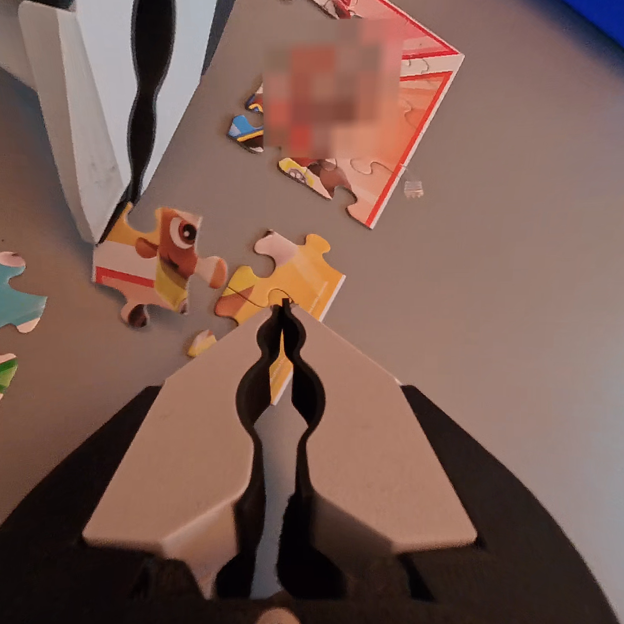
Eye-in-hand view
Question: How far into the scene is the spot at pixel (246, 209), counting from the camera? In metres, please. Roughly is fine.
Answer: The camera is 0.18 m from the spot at pixel (246, 209).

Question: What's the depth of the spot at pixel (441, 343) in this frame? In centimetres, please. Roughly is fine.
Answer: It's 19 cm away.

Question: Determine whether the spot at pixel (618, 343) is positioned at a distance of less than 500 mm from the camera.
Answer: yep

